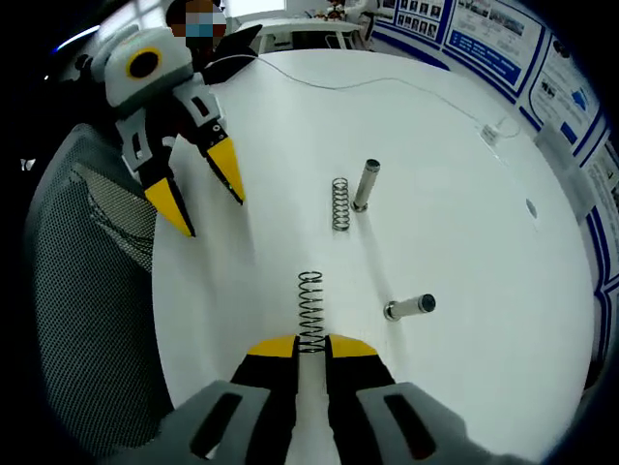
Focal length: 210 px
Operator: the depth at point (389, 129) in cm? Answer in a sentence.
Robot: Point (389, 129) sits about 25.3 centimeters away.
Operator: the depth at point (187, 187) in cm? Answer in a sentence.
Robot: Point (187, 187) sits about 20.4 centimeters away.
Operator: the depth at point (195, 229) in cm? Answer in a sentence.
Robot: Point (195, 229) sits about 18.3 centimeters away.
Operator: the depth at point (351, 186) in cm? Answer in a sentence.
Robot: Point (351, 186) sits about 20.5 centimeters away.
